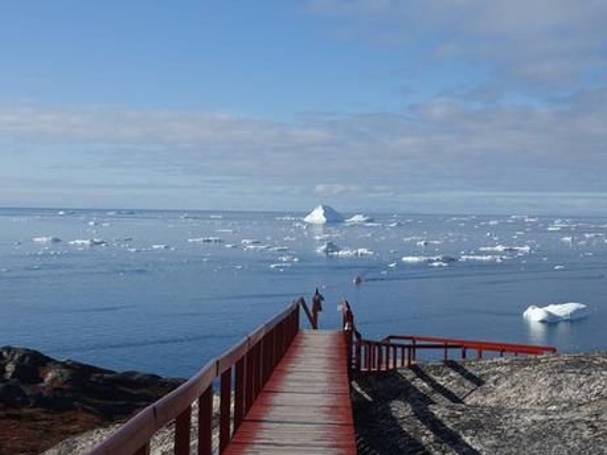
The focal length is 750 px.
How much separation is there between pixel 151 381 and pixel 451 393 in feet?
62.4

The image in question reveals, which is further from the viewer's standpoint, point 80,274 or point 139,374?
point 80,274

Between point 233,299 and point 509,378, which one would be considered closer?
point 509,378

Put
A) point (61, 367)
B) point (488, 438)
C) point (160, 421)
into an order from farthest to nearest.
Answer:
point (61, 367) > point (488, 438) > point (160, 421)

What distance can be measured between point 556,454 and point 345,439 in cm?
274

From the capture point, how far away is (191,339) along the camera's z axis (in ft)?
143

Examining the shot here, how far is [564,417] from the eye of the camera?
1032cm

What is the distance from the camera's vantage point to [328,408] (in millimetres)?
10084

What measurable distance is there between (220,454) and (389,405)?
570 cm

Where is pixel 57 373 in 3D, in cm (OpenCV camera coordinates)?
(-924, 549, 2841)

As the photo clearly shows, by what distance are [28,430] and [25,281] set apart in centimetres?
5109

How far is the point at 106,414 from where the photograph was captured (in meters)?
26.4

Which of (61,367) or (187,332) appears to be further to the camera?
(187,332)

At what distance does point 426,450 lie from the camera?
10.0 meters

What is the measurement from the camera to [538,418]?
10.4m

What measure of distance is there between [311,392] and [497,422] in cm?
272

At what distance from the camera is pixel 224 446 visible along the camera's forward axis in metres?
7.99

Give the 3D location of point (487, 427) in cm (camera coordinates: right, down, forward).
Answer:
(254, 277, 1034)

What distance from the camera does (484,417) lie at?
35.4 feet

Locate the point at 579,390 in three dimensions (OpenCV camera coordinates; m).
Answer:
(4.70, 2.78, 12.70)

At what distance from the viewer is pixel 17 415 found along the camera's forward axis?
24.5 meters

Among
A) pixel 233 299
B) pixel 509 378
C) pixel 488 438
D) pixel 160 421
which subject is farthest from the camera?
pixel 233 299

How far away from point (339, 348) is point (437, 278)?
200 feet
